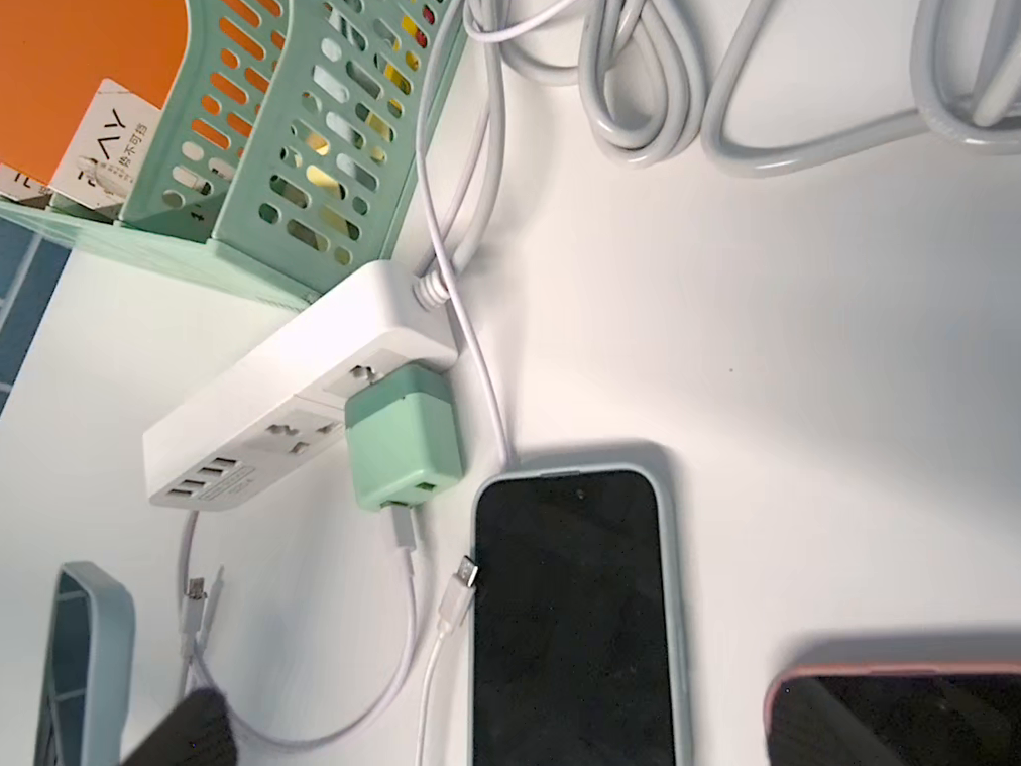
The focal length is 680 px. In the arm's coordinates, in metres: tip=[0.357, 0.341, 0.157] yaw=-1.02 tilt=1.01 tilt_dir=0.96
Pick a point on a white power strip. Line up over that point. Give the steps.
White power strip: at (262, 419)
Going straight down, the gripper lands at: (730, 676)
Offset right in the picture: about -0.168 m
Offset up in the picture: about 0.087 m
Picture right, in the arm's axes = (cos(yaw), sin(yaw)) = (cos(-1.02), sin(-1.02)) = (0.523, -0.852)
Picture up, in the arm's axes = (-sin(yaw), cos(yaw)) = (0.852, 0.523)
Move = offset right * picture right + offset up * picture up = -0.168 * (0.523, -0.852) + 0.087 * (0.852, 0.523) = (-0.014, 0.189) m
New position = tip + move = (0.357, 0.341) + (-0.014, 0.189) = (0.343, 0.530) m
Distance to move = sqrt((-0.014)^2 + 0.189^2) = 0.190 m
Already lined up (within 0.02 m)? 0.190 >= 0.02, so no
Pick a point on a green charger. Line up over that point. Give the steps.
Green charger: at (404, 436)
Going straight down, the gripper lands at: (730, 676)
Offset right in the picture: about -0.103 m
Offset up in the picture: about 0.075 m
Picture right, in the arm's axes = (cos(yaw), sin(yaw)) = (cos(-1.02), sin(-1.02)) = (0.523, -0.852)
Picture up, in the arm's axes = (-sin(yaw), cos(yaw)) = (0.852, 0.523)
Move = offset right * picture right + offset up * picture up = -0.103 * (0.523, -0.852) + 0.075 * (0.852, 0.523) = (0.010, 0.127) m
New position = tip + move = (0.357, 0.341) + (0.010, 0.127) = (0.367, 0.468) m
Distance to move = sqrt(0.010^2 + 0.127^2) = 0.127 m
Already lined up (within 0.02 m)? 0.127 >= 0.02, so no
